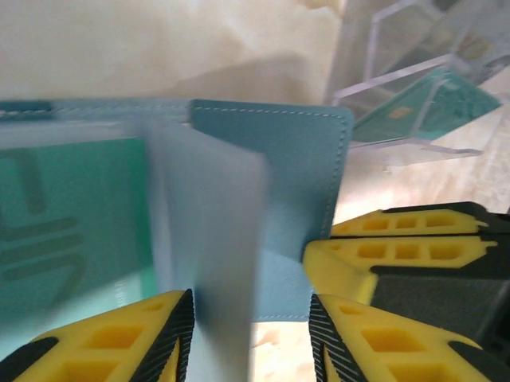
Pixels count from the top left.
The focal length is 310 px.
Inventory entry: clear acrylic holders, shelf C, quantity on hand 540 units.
(1) Distance from the jaw tips to the spot at 72,231 along the approach axis? Answer in centimetres.
Solution: 1.1 centimetres in the pointing direction.
(2) Tell me the sideways offset of the spot at 72,231 relative to the end effector. Answer in centimetres.
Solution: Looks like 5.5 centimetres left.
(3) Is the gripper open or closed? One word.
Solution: Open
(4) Up or down from the gripper's aim in the wrist cam: how far to the spot at 72,231? Answer in centimetres.
Solution: The spot at 72,231 is 2.0 centimetres up.
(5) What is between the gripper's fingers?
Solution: A thin, pale translucent flap
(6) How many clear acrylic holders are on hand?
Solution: There are 540 units on hand.
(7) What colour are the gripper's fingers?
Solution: The gripper's fingers are yellow and black.
